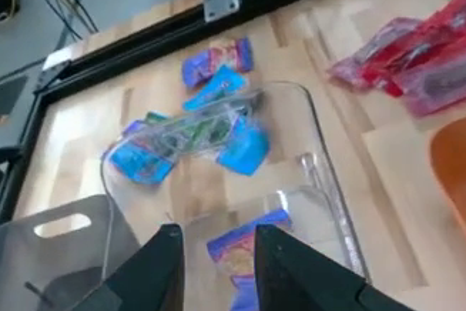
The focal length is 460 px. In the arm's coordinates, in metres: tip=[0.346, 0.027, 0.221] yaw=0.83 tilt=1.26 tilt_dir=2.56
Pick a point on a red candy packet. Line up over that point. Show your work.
Red candy packet: at (347, 70)
Going straight down, the gripper lands: below the picture
Gap right in the picture ~ 0.084 m
Gap up in the picture ~ 0.354 m
Picture right, in the arm's axes = (cos(yaw), sin(yaw)) = (cos(0.83), sin(0.83)) = (0.675, 0.738)
Picture up, in the arm's axes = (-sin(yaw), cos(yaw)) = (-0.738, 0.675)
Move = gap right * picture right + gap up * picture up = 0.084 * (0.675, 0.738) + 0.354 * (-0.738, 0.675) = (-0.205, 0.301) m
Goal = tip + move = (0.346, 0.027) + (-0.205, 0.301) = (0.141, 0.328) m
Length of the move = sqrt((-0.205)**2 + 0.301**2) = 0.364 m
Lined up before moving (within 0.02 m)? 0.364 >= 0.02, so no
